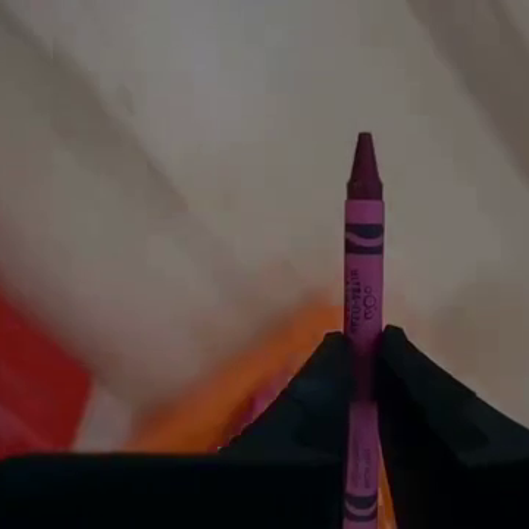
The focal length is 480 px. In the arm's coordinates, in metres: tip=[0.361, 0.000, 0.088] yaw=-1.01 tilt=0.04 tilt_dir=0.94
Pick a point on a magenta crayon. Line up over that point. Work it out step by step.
Magenta crayon: pixel (363, 257)
Spot straight below the gripper: (346, 240)
Gap right in the image ~ -0.001 m
Gap up in the image ~ 0.024 m, after correcting for the viewing angle (in raw pixels, the point is below the landing spot)
Image right, in the arm's axes = (cos(yaw), sin(yaw)) = (cos(-1.01), sin(-1.01)) = (0.532, -0.847)
Image up, in the arm's axes = (-sin(yaw), cos(yaw)) = (0.847, 0.532)
Move = gap right * image right + gap up * image up = -0.001 * (0.532, -0.847) + 0.024 * (0.847, 0.532) = (0.020, 0.014) m
Target = tip + move = (0.361, 0.000) + (0.020, 0.014) = (0.381, 0.014) m
Length of the move = sqrt(0.020**2 + 0.014**2) = 0.024 m
Already lined up (within 0.02 m)? 0.024 >= 0.02, so no
